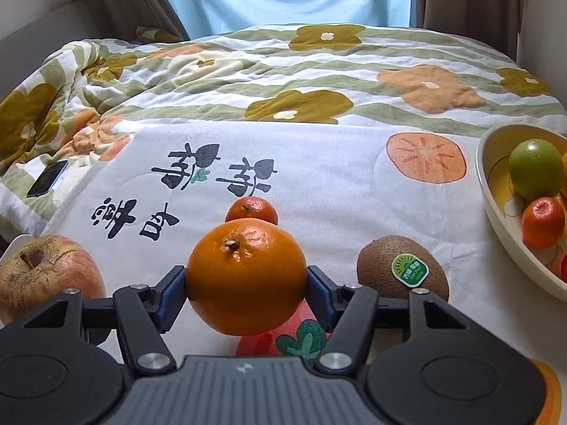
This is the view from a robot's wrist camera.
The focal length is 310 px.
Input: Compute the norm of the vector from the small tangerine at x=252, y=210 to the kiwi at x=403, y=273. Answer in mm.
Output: Approx. 108 millimetres.
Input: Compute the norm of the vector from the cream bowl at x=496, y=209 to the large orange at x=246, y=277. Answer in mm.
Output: Approx. 175 millimetres.
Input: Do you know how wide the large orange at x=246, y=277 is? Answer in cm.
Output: Approx. 5.1 centimetres.
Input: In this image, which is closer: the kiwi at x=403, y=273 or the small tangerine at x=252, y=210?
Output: The kiwi.
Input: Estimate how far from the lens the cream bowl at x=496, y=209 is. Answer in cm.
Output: Approx. 15.6 centimetres.
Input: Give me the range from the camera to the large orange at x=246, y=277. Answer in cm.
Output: Approx. 11.7 centimetres.
